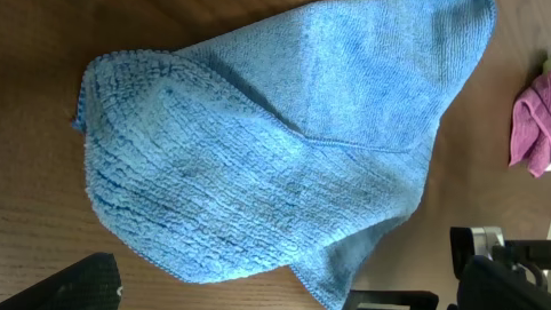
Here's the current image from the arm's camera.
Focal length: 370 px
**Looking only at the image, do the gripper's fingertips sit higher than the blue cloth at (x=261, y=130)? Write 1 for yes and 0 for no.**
0

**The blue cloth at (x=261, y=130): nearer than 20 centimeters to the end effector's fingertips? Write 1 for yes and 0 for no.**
1

